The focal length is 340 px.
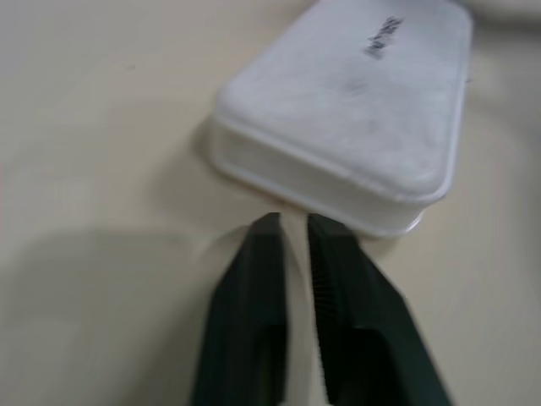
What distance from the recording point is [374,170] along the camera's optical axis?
9.6 cm

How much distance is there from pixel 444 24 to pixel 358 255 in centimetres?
15.0

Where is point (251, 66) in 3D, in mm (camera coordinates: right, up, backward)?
(-7, 48, -115)

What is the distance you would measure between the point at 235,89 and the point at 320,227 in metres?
0.053

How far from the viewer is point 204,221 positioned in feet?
0.366

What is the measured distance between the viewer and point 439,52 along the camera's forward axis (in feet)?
0.470

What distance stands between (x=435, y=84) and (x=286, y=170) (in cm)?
7.2

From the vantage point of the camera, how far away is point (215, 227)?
0.111 m

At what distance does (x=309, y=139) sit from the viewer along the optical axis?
0.098 m

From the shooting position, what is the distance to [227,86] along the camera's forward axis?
0.350ft

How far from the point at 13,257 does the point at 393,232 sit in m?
0.117

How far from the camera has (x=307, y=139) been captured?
0.098m

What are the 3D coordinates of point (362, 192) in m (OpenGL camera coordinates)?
(0.027, 0.004, -0.099)

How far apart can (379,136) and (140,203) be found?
0.081 meters

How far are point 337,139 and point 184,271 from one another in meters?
0.061

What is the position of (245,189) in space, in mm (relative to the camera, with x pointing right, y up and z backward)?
(-9, 6, -122)

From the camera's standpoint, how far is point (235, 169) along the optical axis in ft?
0.376

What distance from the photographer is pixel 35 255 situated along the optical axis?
9.8 centimetres
